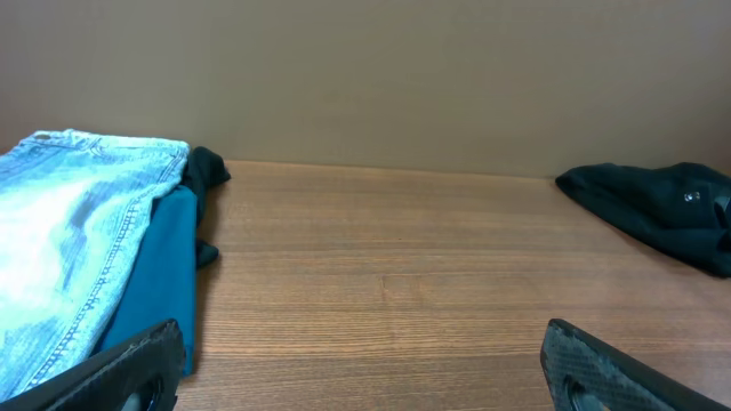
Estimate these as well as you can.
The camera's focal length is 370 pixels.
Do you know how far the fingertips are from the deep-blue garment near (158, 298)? roughly 0.27 m
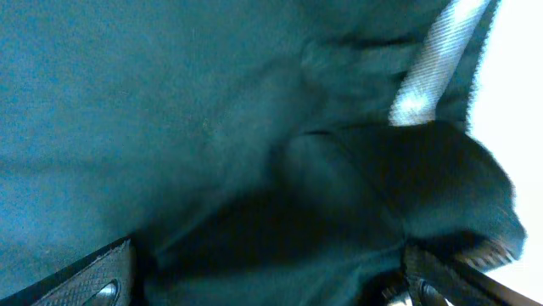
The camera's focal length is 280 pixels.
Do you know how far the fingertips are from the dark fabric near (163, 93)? roughly 0.07 m
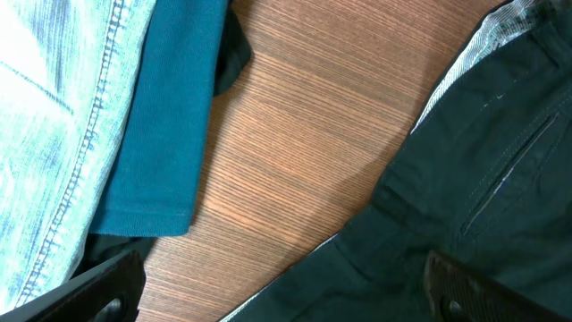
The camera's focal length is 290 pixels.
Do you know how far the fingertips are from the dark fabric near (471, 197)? roughly 0.23 m
